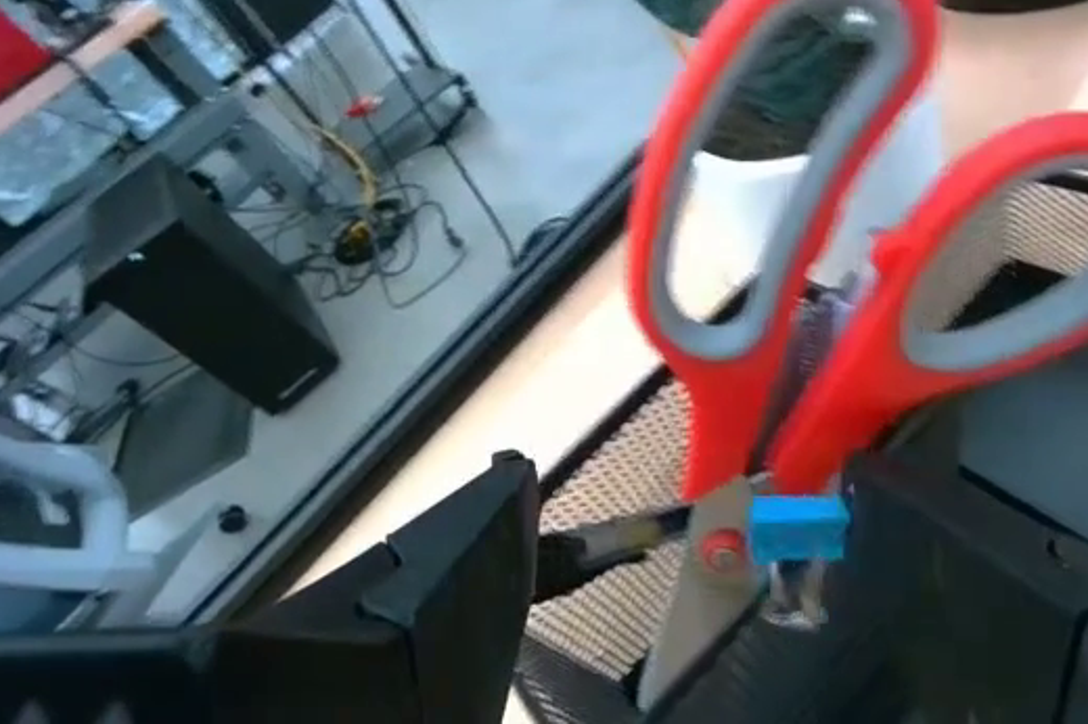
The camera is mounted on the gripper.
Query: Give an estimate of the overall length of the small blue eraser.
Result: 1.5 cm.
Query: Using depth, how far is the red-handled scissors located at 896,365 from the small blue eraser located at 798,524?
[a] 2.0 cm
[b] 3.3 cm
Result: b
Query: What's the z-distance of the red-handled scissors from the camera?
[a] 11.5 cm
[b] 5.8 cm
Result: a
